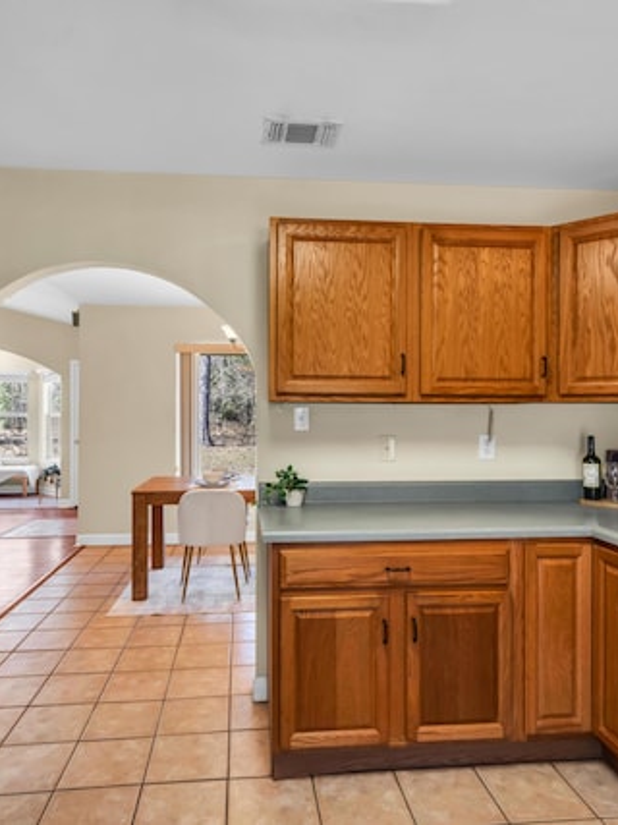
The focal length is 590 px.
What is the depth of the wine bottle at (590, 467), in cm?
272.7
